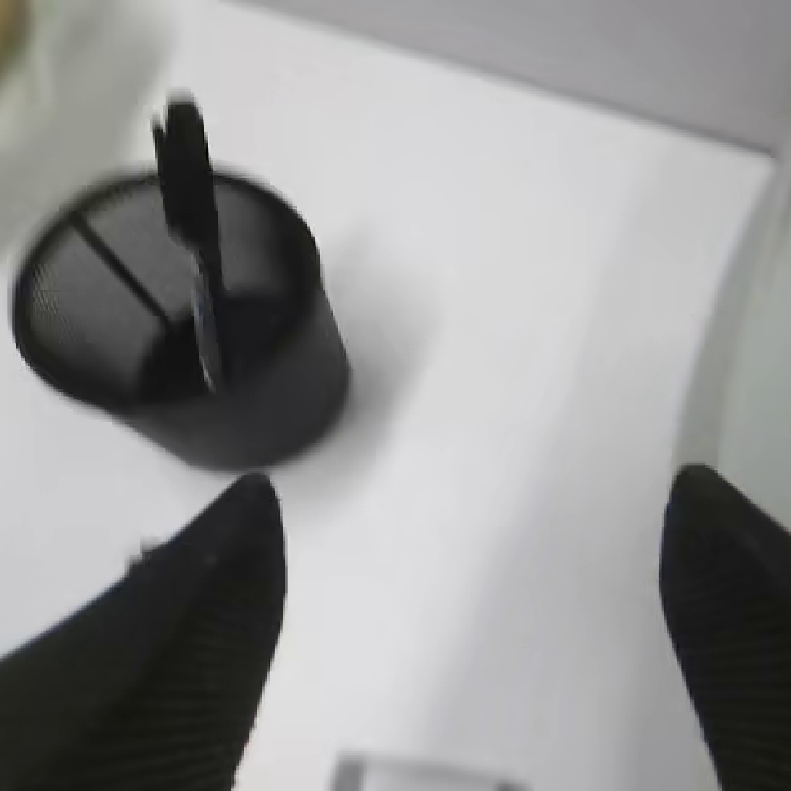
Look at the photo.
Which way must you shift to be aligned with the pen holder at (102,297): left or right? left
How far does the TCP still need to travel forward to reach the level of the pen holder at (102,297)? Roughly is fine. around 5 inches
